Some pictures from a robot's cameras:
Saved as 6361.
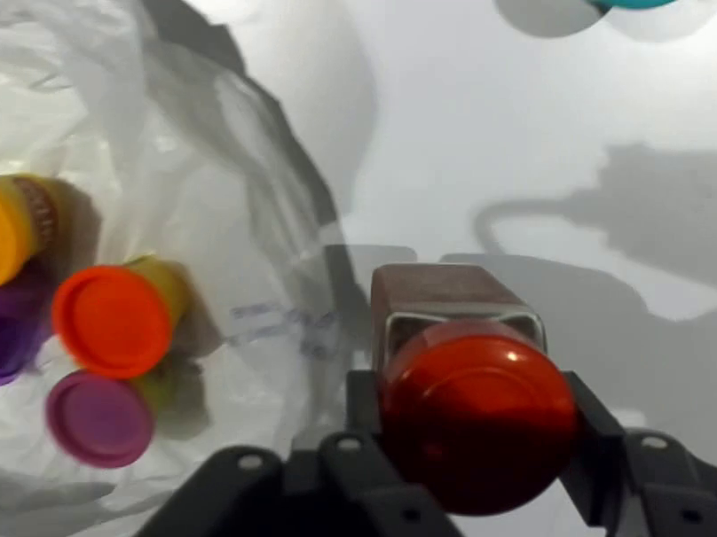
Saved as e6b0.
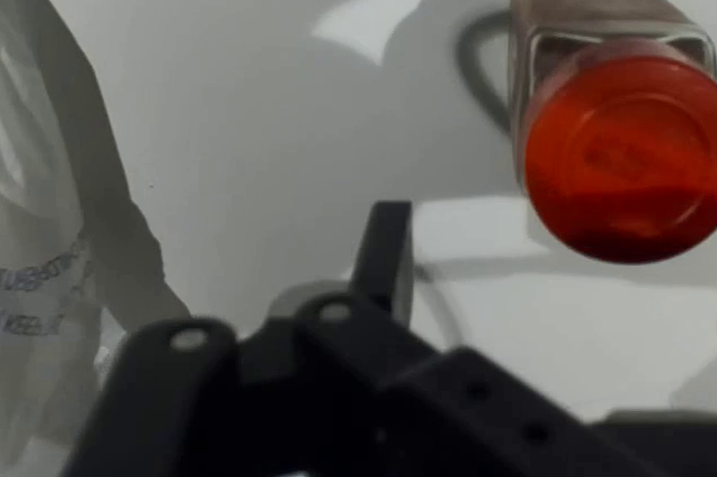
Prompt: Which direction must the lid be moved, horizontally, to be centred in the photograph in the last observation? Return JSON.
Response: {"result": "left"}

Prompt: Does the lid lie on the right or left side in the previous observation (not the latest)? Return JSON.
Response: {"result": "left"}

